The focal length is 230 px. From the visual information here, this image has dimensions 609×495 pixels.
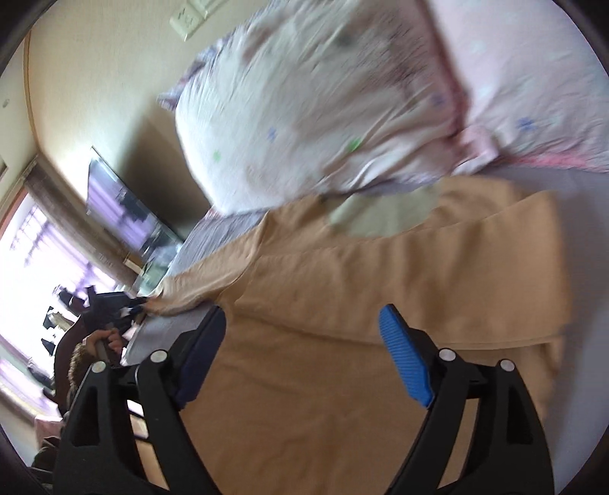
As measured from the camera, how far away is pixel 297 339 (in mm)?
230

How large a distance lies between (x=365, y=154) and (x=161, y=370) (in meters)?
0.306

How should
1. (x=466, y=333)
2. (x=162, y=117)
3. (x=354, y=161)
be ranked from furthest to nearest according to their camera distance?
(x=162, y=117)
(x=354, y=161)
(x=466, y=333)

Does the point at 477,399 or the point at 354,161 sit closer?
the point at 477,399

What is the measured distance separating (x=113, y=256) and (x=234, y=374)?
2625 millimetres

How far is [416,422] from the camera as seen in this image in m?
0.125

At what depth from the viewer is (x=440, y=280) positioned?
0.618ft

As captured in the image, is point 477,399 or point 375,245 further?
point 375,245

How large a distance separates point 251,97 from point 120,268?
2576 mm

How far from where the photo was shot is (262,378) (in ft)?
0.716

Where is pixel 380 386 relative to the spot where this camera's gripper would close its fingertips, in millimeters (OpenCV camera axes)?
(62, 73, 30)

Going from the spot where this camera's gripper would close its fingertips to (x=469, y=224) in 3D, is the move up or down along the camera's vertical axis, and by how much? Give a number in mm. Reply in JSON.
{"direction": "up", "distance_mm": 64}

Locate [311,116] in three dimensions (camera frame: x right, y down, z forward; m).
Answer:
(0.012, -0.173, 0.267)

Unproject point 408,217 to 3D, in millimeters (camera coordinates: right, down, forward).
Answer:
(127, -39, 258)

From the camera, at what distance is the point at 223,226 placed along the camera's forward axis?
512 mm

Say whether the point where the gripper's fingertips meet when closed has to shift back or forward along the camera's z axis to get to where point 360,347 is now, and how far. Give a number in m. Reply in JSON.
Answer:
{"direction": "forward", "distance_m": 0.062}

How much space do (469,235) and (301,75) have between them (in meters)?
0.268

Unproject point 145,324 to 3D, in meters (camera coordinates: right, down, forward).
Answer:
(-0.367, 0.174, 0.441)

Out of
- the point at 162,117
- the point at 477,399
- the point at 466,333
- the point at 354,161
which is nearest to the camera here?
the point at 477,399

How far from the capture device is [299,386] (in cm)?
19.5

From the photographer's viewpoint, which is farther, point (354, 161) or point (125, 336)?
point (125, 336)

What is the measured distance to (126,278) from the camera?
6.582 feet

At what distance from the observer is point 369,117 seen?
248 millimetres

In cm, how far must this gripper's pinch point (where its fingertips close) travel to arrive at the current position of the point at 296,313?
12.7

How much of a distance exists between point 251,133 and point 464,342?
0.365 metres

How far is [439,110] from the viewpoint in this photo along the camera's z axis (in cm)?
21.9

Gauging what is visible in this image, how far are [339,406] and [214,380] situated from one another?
0.543 feet
